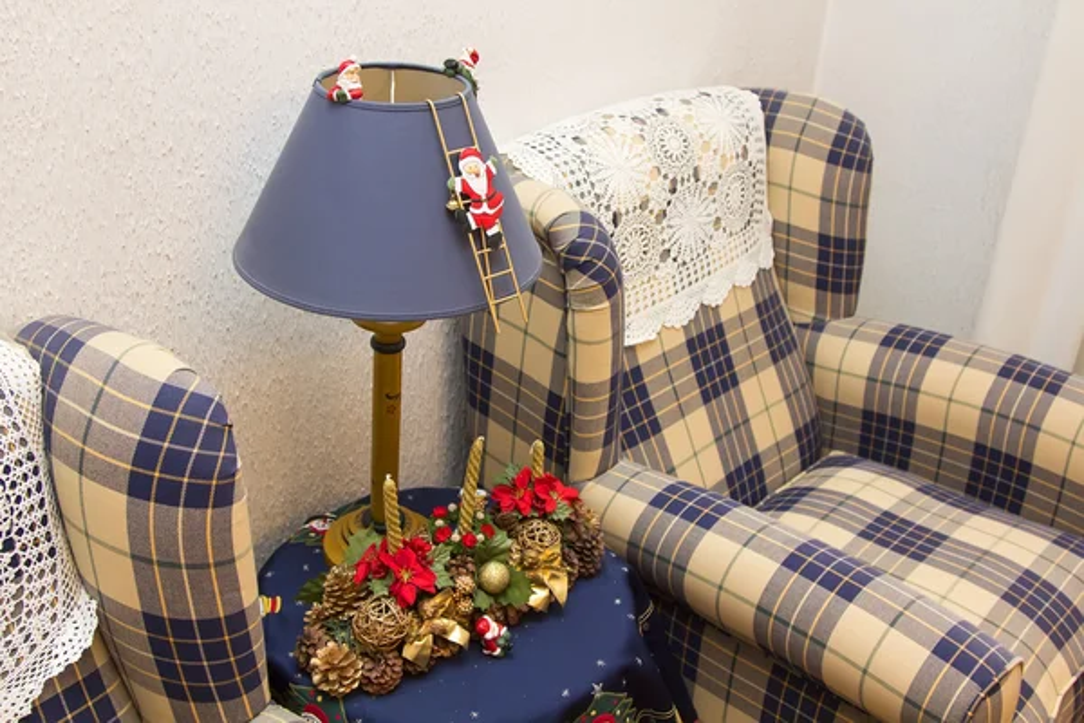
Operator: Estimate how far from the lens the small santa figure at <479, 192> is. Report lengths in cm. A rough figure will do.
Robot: 192 cm
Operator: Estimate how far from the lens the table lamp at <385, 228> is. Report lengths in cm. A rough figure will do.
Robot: 192 cm
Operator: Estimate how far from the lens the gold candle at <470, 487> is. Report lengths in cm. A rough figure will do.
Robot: 214 cm
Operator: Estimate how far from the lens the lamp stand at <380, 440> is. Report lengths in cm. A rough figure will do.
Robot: 216 cm
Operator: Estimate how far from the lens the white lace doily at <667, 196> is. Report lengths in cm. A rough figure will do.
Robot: 255 cm
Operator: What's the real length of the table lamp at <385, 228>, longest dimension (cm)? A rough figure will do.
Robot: 57 cm
